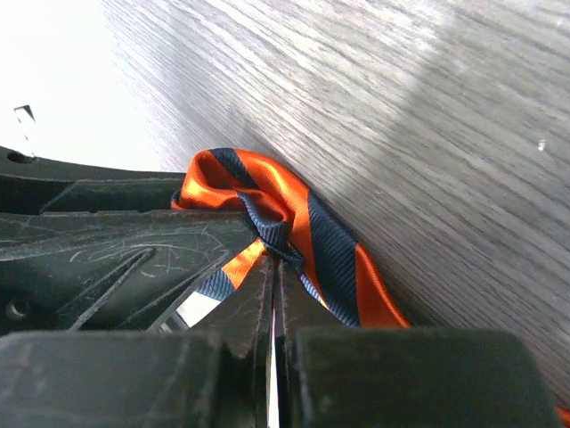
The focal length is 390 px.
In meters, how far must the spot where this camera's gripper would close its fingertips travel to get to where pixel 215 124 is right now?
0.06

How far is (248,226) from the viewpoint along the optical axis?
0.443 feet

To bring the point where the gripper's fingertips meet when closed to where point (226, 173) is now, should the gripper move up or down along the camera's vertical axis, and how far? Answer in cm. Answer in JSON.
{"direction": "up", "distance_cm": 3.5}

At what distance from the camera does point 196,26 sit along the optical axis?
0.13 meters

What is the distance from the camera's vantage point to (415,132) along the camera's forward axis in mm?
91

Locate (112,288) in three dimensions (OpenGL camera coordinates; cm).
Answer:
(-5.9, -2.6, -13.1)

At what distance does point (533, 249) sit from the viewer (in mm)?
83

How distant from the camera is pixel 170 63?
15.9 centimetres

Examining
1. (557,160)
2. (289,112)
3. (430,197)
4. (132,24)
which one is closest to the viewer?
(557,160)

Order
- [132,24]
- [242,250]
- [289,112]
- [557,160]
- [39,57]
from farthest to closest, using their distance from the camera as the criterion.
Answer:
1. [39,57]
2. [132,24]
3. [242,250]
4. [289,112]
5. [557,160]

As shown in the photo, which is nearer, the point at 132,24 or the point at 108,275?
the point at 108,275

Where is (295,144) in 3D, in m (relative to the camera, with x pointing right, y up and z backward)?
(0.003, 0.022, -0.125)

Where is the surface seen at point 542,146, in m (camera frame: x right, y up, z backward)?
(0.049, 0.013, -0.073)

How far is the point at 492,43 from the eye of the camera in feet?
0.23

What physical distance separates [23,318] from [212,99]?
3.91 inches

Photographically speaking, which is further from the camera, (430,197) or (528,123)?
(430,197)

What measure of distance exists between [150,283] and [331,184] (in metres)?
0.07

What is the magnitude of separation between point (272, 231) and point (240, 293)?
0.04m

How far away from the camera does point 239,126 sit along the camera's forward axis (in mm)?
143

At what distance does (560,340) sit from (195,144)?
0.487 feet

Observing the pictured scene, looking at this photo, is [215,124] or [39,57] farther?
[39,57]

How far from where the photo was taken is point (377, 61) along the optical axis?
3.56 inches

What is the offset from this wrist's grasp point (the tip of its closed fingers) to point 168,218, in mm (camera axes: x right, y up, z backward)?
(-34, 19, 22)

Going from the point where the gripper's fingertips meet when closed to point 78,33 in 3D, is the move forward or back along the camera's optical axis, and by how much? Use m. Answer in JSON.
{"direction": "forward", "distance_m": 0.069}

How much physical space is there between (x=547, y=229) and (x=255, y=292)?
0.225 ft

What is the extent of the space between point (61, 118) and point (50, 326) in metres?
0.27

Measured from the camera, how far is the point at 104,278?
129 millimetres
